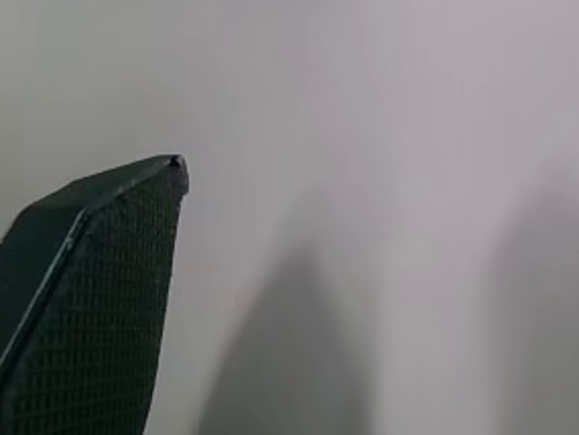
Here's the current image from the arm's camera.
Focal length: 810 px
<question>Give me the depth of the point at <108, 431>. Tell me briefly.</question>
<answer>Roughly 7.8 cm.</answer>
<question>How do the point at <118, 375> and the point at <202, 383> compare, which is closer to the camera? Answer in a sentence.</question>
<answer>It's the point at <118, 375>.</answer>
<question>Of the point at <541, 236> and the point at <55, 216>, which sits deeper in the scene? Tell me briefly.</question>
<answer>The point at <541, 236>, by depth.</answer>
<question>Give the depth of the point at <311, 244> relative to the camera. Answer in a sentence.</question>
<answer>The point at <311, 244> sits about 13.4 cm away.</answer>
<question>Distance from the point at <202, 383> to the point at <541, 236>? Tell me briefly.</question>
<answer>Estimated: 5.9 cm.</answer>
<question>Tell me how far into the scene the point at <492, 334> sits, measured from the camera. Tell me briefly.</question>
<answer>About 12.0 cm from the camera.</answer>
